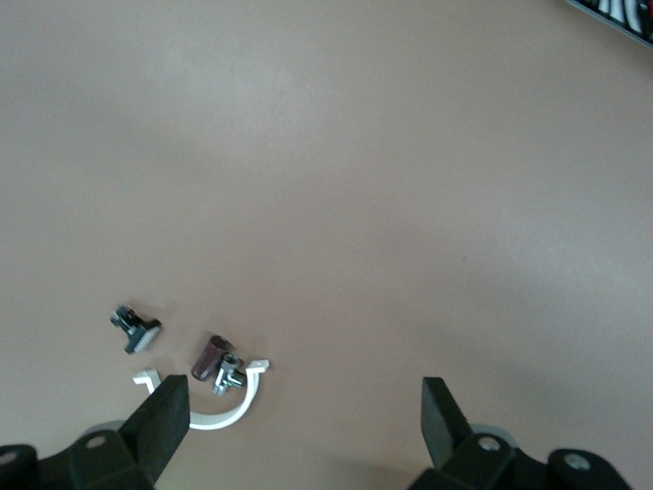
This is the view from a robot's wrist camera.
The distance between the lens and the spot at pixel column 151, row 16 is 48.6 cm.
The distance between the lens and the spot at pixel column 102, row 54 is 50.1 cm.
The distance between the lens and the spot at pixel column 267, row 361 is 56.3 cm.
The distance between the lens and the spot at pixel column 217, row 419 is 58.3 cm.
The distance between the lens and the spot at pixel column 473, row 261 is 51.2 cm.
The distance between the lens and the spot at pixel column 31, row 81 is 51.6 cm.
